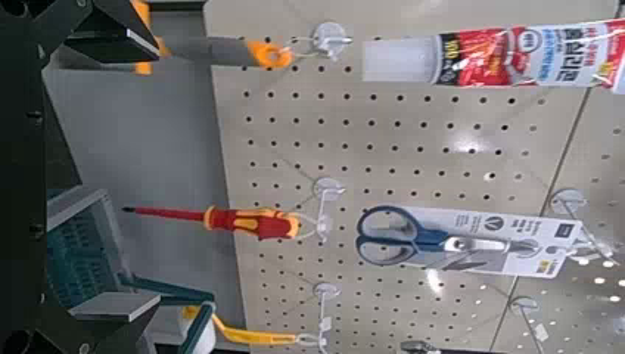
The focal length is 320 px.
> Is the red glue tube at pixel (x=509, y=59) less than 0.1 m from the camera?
No.
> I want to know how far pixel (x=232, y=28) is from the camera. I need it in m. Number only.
0.339
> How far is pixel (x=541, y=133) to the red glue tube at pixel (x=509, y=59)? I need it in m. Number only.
0.162
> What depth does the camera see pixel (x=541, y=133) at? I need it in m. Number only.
0.347
